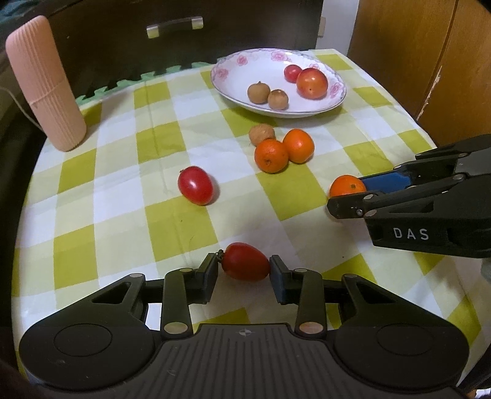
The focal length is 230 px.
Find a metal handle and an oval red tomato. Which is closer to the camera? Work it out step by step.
Metal handle: pixel (174, 27), depth ≈ 26.8 cm
Oval red tomato: pixel (245, 261), depth ≈ 14.3 cm
Compare the depths: 14.3 < 26.8
Answer: oval red tomato
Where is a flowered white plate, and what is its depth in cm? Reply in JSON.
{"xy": [242, 76], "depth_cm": 30.4}
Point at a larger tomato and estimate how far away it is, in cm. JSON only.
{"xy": [311, 83], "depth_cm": 25.9}
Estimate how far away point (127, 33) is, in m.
0.258
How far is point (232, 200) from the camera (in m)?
0.211
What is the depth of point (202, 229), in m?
0.195
